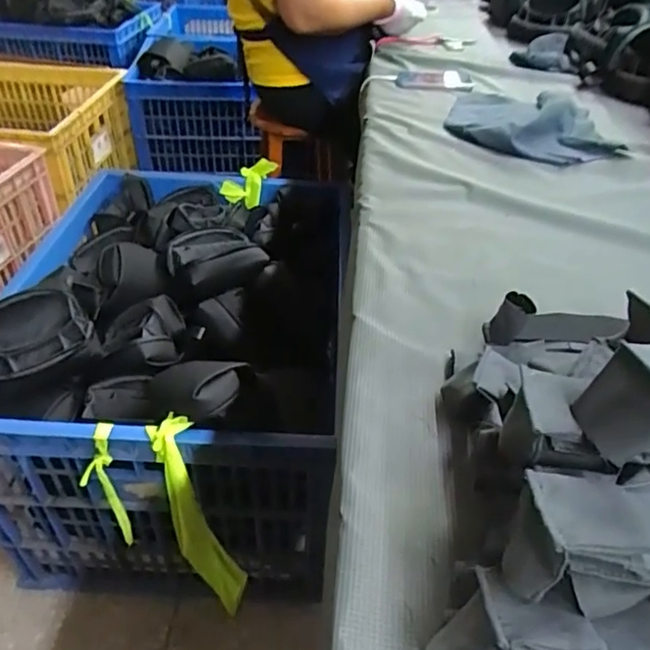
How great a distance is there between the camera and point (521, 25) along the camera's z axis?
1447 mm

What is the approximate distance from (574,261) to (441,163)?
0.279 meters

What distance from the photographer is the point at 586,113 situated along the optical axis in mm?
978

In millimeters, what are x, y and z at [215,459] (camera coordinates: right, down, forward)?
(-159, 196, 819)

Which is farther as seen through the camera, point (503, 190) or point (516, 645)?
point (503, 190)

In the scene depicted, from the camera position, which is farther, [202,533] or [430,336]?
[202,533]

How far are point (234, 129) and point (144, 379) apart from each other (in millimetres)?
1736

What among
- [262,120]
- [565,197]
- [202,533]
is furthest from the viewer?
[262,120]

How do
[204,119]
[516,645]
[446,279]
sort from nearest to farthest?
[516,645], [446,279], [204,119]

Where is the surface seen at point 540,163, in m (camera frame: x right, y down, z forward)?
(0.315, -0.236, 0.822)

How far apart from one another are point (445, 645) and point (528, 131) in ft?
2.564

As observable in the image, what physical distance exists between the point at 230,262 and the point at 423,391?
0.639 metres

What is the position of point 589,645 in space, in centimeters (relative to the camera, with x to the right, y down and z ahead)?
(12.3, 14.8, 26.1)

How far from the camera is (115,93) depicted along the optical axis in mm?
2444

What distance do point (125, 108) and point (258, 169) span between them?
132.8 cm

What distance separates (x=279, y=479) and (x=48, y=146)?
4.960ft

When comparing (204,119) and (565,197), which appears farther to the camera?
(204,119)

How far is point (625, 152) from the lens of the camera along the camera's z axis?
85.4 cm

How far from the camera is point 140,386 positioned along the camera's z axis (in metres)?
0.944

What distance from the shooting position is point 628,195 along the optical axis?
0.755 meters

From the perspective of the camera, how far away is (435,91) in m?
1.075

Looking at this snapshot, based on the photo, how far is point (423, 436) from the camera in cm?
43.4

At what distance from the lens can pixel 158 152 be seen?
98.99 inches
